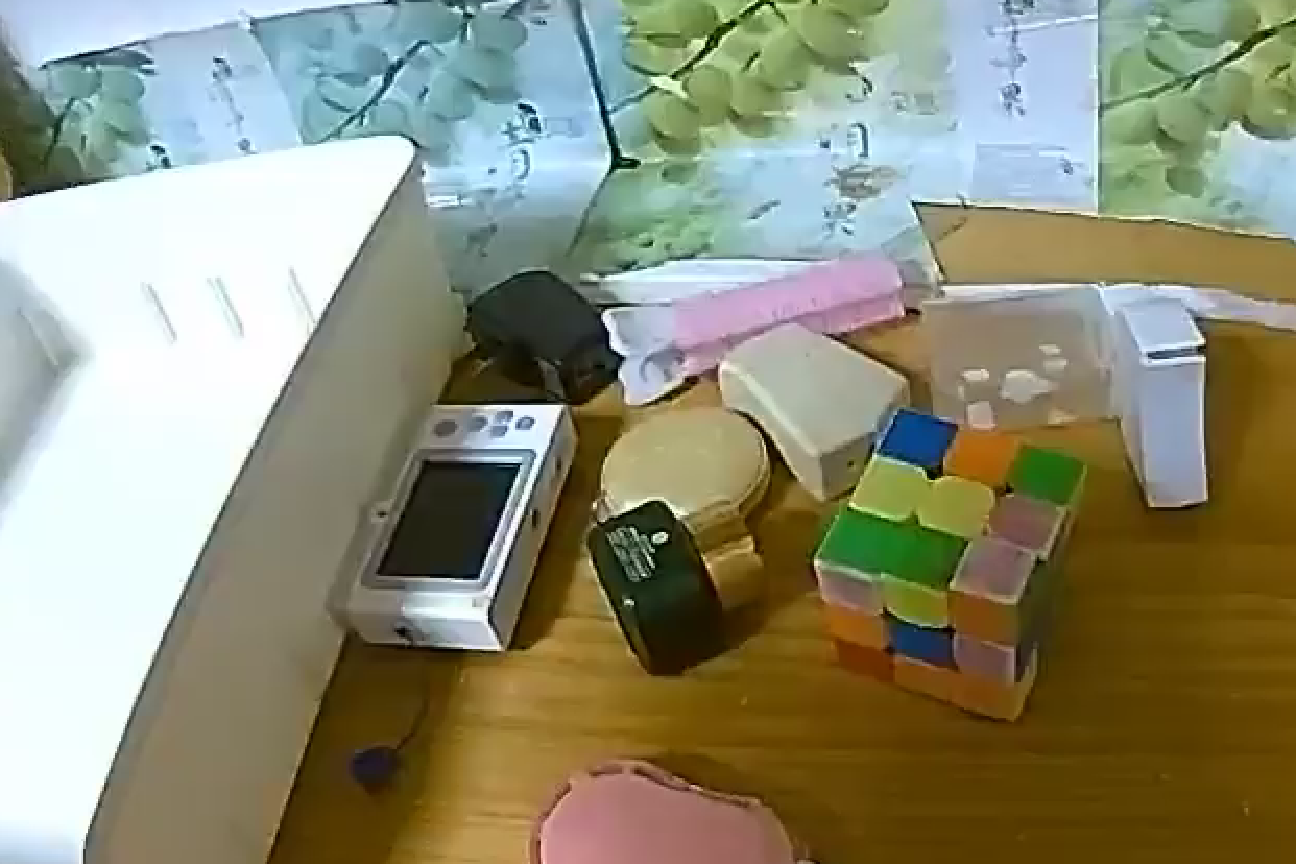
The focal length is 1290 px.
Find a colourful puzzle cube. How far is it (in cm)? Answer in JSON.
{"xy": [942, 558], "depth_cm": 32.1}
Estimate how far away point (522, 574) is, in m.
0.391
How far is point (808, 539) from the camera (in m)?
0.403
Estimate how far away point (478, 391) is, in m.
0.463
